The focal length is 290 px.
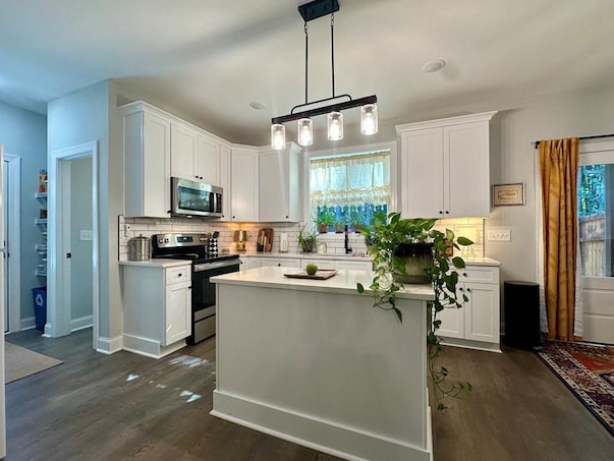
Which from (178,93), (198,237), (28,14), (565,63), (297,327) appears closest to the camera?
(297,327)

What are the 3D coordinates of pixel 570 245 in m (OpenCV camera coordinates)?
(2.79, 0.16, 3.04)

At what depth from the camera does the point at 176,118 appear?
3.27 m

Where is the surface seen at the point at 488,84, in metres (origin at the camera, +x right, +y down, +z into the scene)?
(1.88, -1.51, 3.02)

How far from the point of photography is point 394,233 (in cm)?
150

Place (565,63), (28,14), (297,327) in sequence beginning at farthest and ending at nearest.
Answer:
1. (565,63)
2. (28,14)
3. (297,327)

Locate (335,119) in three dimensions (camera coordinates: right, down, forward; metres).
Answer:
(0.18, -0.71, 1.88)

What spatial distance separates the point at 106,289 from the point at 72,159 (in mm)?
1618

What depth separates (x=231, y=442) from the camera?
1664mm

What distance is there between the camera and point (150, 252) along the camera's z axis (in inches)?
128

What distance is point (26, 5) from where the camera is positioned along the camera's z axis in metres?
2.02

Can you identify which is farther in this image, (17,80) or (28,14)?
(17,80)

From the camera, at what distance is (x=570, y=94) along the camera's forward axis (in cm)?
315

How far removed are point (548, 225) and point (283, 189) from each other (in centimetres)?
318

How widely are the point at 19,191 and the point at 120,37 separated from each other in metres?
2.67

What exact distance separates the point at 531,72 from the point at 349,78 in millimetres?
1730

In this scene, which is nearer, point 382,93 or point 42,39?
point 42,39

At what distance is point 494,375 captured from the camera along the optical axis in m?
2.41

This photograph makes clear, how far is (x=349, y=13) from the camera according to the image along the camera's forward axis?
205cm

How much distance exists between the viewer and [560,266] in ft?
10.0

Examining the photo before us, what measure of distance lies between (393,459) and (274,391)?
2.36 feet

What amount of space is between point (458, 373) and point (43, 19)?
4.19m
